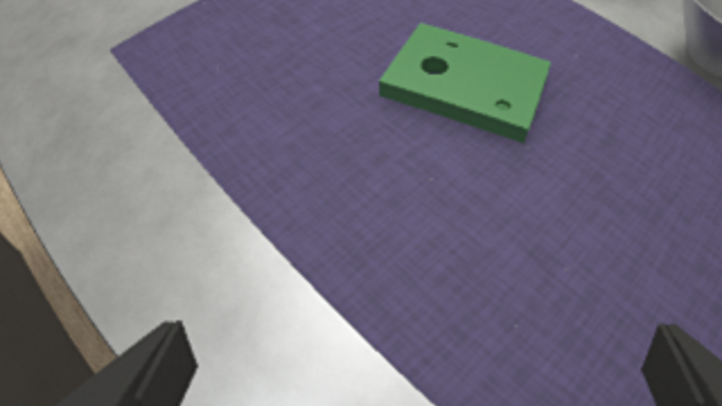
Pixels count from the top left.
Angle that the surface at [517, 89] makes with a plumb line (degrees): 90 degrees
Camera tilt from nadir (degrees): 34 degrees
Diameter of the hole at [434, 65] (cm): 2.2 cm
